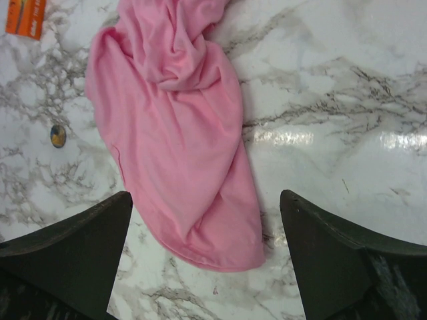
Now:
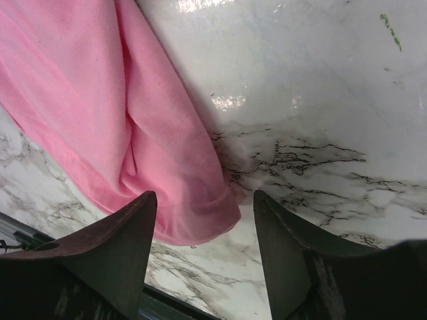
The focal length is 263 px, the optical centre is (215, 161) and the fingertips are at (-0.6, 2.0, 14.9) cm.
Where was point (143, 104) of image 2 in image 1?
[231, 187]
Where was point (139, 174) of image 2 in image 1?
[200, 228]
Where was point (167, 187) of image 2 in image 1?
[217, 240]
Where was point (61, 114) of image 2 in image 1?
[168, 182]
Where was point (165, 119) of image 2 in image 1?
[240, 197]
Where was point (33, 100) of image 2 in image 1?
[150, 169]
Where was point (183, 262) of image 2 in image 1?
[200, 308]
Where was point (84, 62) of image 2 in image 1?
[210, 161]
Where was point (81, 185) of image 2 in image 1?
[154, 227]
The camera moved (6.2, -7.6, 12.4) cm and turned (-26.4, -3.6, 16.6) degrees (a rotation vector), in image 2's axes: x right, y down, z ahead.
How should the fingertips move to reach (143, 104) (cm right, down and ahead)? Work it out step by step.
Same point in image 1: (231, 187)
Lens distortion: small
Corrected for the turn = (231, 187) rotated by (26.4, 3.6, -16.6) degrees = (238, 54)
Shift in x = 238 − 143 = 95 px
Pixels from centre = 238 − 215 = 23 px
Depth = (focal length × move right − pixels from centre × move ahead) / shift = (263 × 6.2 − 23 × 12.4) / 95 = (1630.6 − 285.2) / 95 = 1345.4 / 95 = 14.2 cm
Right of the camera = (x − centre x) × depth / focal length = (143 − 215) × 14.2 / 263 = -3.9 cm
Down from the camera = (y − centre y) × depth / focal length = (104 − 161) × 14.2 / 263 = -3.1 cm
From the fingertips = (right, down, depth) − fingertips = (-3.9, -3.1, 14.2) − (-0.6, 2.0, 14.9) = (-3.3, -5.1, -0.7) cm
Would closing now pinch that exact spot? no
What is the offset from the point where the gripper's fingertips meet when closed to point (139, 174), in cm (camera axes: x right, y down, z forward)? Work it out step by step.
Same point in image 1: (200, 228)
Lens distortion: small
Corrected for the turn = (200, 228) rotated by (26.4, 3.6, -16.6) degrees = (219, 105)
Shift in x = 219 − 139 = 80 px
Pixels from centre = 219 − 215 = 4 px
Depth = (focal length × move right − pixels from centre × move ahead) / shift = (263 × 6.2 − 4 × 12.4) / 80 = (1630.6 − 49.6) / 80 = 1581 / 80 = 19.8 cm
Right of the camera = (x − centre x) × depth / focal length = (139 − 215) × 19.8 / 263 = -5.7 cm
Down from the camera = (y − centre y) × depth / focal length = (174 − 161) × 19.8 / 263 = 1.0 cm
From the fingertips = (right, down, depth) − fingertips = (-5.7, 1.0, 19.8) − (-0.6, 2.0, 14.9) = (-5.1, -1.0, 4.9) cm
Would closing now pinch that exact spot? no
